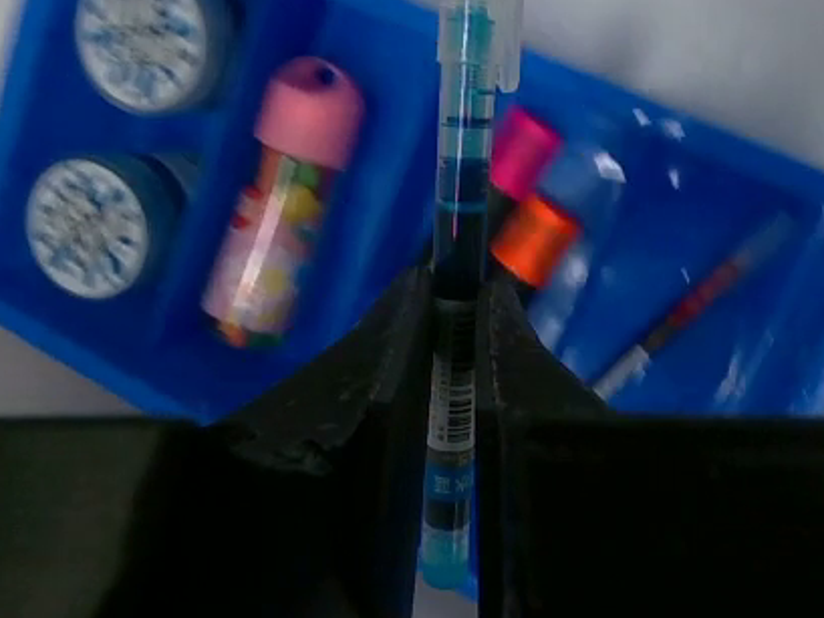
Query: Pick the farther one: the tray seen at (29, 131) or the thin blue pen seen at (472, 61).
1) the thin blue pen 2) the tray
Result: 2
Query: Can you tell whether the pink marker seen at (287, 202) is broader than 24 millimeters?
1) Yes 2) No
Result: 1
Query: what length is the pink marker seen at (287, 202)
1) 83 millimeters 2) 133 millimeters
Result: 2
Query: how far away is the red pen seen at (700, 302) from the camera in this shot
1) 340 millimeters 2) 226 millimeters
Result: 1
